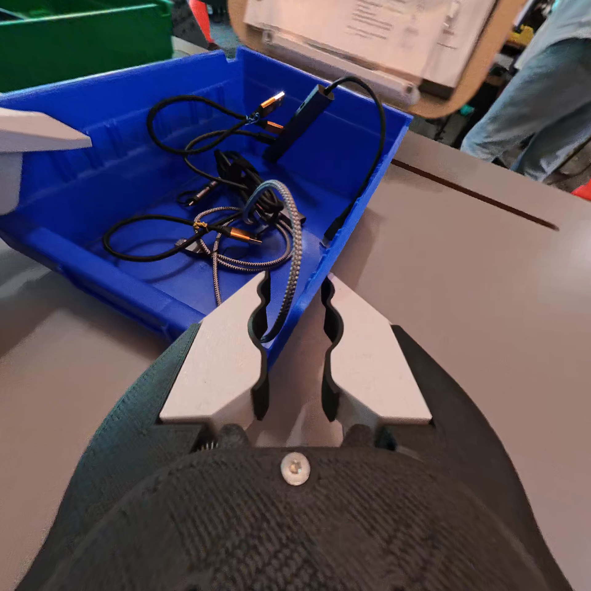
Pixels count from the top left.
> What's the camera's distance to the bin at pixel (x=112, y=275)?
14.6 cm
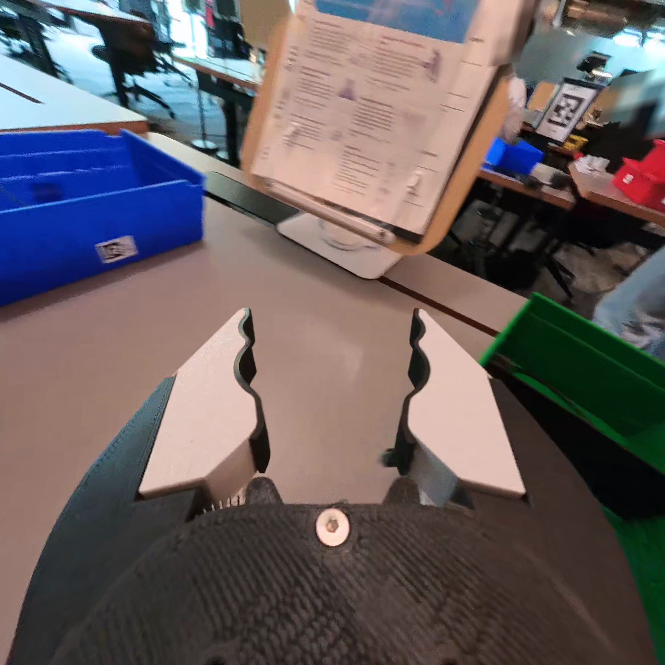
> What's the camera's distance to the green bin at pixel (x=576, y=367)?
37.1 cm
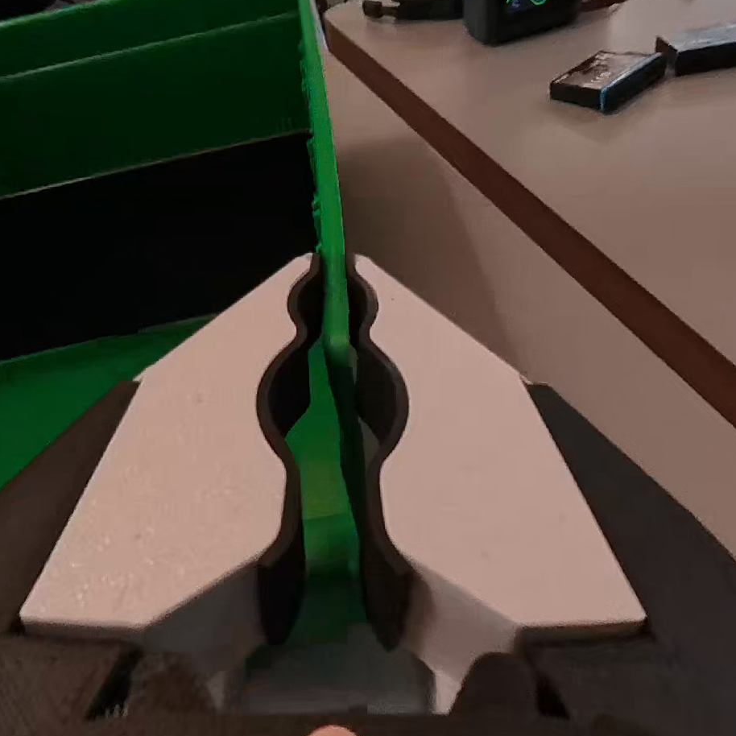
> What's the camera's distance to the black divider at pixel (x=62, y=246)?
24.0 cm
